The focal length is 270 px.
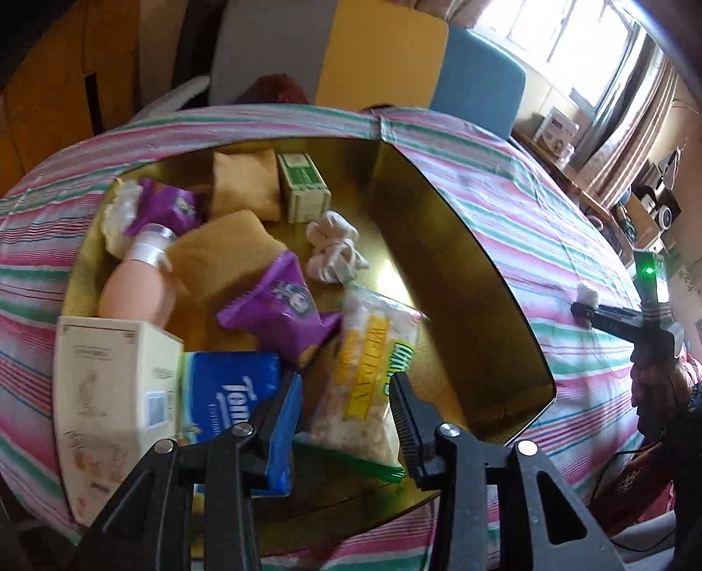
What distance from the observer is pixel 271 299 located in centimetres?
13.1

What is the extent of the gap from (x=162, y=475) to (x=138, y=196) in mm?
208

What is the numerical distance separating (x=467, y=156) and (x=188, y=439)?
52.1 cm

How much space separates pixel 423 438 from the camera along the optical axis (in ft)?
0.241

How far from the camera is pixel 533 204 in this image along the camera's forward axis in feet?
1.340

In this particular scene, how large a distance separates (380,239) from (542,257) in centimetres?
26.9

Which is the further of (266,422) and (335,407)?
(335,407)

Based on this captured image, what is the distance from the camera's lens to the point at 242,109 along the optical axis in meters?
0.330

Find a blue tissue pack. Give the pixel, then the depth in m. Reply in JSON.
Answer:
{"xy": [228, 391], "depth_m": 0.114}

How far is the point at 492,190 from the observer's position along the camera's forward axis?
0.363 meters

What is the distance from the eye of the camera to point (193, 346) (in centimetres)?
15.1

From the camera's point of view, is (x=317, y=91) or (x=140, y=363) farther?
(x=317, y=91)

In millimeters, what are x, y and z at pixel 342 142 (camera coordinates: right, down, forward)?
(-3, -160, 230)

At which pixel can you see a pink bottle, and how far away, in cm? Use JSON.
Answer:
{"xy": [136, 294], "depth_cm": 12.2}

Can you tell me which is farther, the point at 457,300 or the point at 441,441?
the point at 457,300

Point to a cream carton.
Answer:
(105, 395)

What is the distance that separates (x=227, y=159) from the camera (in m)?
0.189

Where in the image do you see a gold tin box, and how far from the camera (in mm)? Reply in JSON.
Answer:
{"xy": [439, 246], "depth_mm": 211}

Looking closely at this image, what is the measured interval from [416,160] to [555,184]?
1.521 ft

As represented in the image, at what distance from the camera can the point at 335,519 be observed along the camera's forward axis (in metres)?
0.113

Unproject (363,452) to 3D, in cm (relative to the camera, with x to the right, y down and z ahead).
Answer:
(0.9, 7.0, 11.6)
